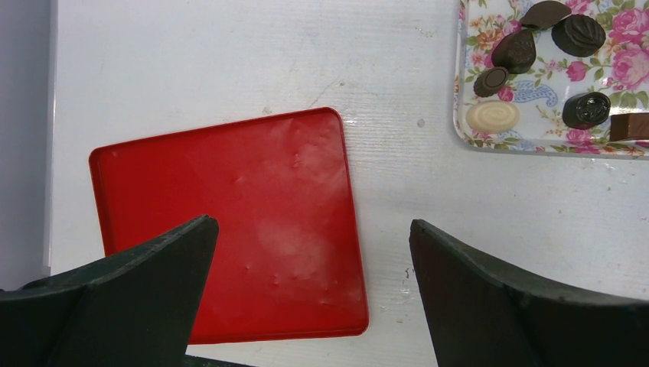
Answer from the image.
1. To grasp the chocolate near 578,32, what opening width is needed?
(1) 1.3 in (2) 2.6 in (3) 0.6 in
(1)
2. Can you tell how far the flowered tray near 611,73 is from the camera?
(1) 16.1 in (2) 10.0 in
(2)
